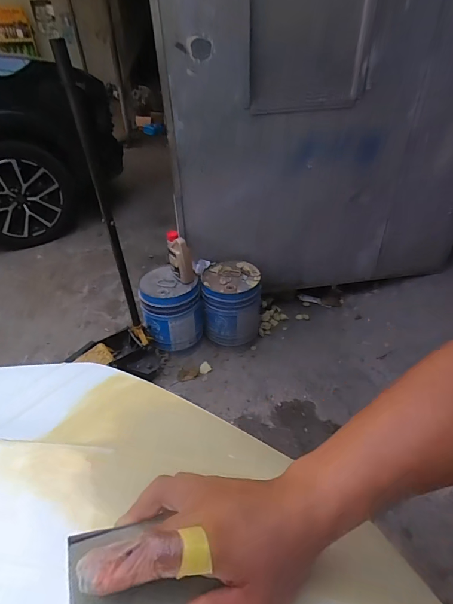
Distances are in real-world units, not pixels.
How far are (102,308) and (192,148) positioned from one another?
100.1cm

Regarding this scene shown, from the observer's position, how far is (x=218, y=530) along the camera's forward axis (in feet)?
0.730

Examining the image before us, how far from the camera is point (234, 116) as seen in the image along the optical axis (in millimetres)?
1293

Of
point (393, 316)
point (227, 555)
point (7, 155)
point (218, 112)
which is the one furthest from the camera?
point (7, 155)

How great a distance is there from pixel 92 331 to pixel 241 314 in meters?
0.779

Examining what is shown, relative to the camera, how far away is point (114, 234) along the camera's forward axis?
1.227 meters

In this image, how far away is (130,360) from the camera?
57.89 inches

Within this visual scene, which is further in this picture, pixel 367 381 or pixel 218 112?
pixel 367 381

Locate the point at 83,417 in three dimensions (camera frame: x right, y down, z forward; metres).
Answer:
(-0.161, 0.130, 0.401)

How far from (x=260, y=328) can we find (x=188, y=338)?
0.380m

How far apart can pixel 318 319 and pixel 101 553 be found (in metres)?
1.800

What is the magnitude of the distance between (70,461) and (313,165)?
1.516m

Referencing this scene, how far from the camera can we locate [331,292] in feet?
6.405

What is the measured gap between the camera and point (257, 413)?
1389mm

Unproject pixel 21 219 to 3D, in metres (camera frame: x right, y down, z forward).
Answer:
(-1.384, -0.554, 2.398)

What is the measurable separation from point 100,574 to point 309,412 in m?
1.274

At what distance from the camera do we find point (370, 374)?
1559 millimetres

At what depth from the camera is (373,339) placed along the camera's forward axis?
6.448 ft

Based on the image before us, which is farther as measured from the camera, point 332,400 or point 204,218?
point 204,218

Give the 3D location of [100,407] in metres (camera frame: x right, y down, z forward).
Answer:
(-0.150, 0.126, 0.424)

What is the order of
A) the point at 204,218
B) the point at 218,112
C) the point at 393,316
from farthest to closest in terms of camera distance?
the point at 393,316, the point at 204,218, the point at 218,112

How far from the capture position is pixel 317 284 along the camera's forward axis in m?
1.855

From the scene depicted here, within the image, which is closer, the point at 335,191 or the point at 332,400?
the point at 332,400
